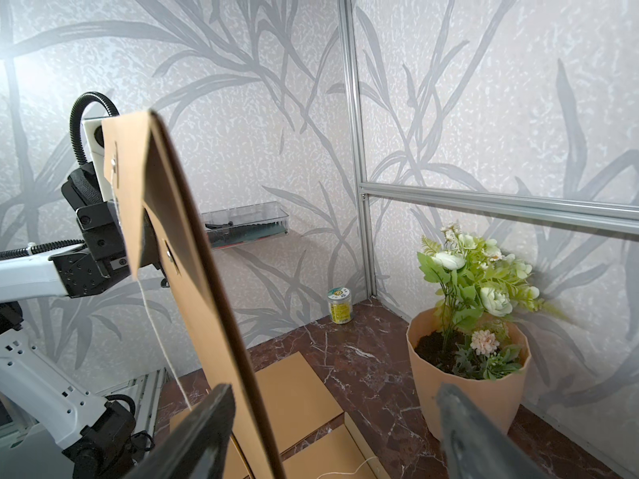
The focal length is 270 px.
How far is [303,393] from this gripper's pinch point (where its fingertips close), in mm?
630

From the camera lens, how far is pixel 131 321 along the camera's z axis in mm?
772

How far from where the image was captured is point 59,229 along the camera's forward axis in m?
0.678

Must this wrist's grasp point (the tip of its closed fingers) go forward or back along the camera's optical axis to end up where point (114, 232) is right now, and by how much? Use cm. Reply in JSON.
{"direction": "forward", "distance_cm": 18.6}

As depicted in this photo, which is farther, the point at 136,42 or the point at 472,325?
the point at 136,42

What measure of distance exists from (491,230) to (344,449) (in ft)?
1.667

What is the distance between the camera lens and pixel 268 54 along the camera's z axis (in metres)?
0.767

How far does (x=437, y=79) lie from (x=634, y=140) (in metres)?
0.365

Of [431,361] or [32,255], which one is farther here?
[431,361]

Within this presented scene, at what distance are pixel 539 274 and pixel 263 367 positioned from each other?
2.253 feet

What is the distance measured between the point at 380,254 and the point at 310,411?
1.735 ft

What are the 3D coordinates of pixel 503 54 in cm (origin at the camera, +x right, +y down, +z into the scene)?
(32.5, -30.3, 45.8)

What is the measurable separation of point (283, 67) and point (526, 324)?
2.813 ft

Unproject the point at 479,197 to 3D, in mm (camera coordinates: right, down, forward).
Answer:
(324, -79, 528)

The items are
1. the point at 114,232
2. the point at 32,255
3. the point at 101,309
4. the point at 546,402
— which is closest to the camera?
the point at 114,232

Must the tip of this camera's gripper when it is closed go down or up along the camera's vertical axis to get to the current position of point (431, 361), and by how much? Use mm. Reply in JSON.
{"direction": "down", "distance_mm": 177}

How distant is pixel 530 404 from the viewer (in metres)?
0.533

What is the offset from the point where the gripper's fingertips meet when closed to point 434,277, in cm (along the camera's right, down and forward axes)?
(21.7, 1.7, 41.1)

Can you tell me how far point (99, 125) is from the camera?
0.263 metres

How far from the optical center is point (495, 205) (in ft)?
1.646

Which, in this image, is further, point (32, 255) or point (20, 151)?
point (20, 151)

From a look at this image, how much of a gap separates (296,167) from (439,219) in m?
0.456

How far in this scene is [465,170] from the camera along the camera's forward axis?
579mm

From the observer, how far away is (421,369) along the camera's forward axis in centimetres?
45.6

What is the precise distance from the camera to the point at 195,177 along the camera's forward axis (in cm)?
76.2

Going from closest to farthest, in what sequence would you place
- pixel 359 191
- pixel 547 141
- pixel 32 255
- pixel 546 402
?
pixel 32 255
pixel 547 141
pixel 546 402
pixel 359 191

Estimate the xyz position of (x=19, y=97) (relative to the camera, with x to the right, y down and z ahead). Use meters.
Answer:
(-0.634, -0.282, 0.607)
